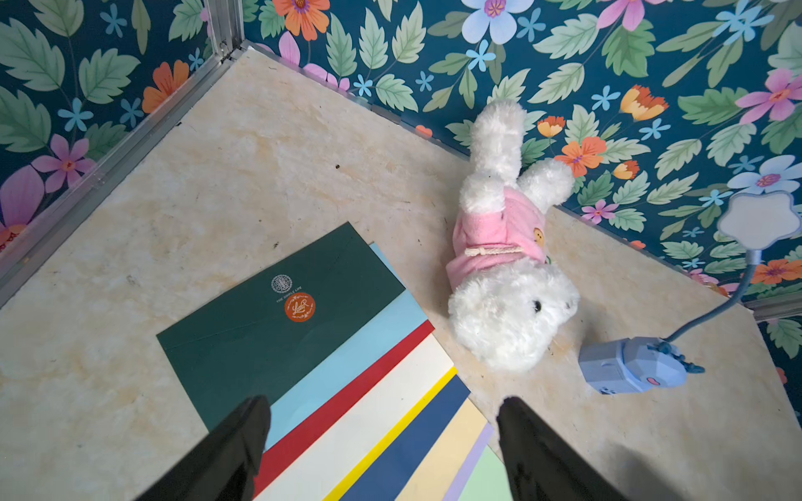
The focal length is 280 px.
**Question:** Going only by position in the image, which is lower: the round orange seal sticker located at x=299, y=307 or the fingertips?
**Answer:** The fingertips

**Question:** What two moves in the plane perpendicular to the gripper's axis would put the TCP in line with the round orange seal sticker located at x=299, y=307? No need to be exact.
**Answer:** Left 9 cm, down 10 cm

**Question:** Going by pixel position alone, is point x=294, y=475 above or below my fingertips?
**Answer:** Below

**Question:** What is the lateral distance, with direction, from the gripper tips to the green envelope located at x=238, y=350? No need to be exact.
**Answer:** Left 14 cm

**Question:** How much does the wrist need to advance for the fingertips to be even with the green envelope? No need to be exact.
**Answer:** 13 cm

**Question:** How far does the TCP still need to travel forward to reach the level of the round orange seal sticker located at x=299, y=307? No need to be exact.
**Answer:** 18 cm

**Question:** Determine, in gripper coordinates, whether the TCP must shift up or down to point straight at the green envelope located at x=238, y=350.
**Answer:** Down

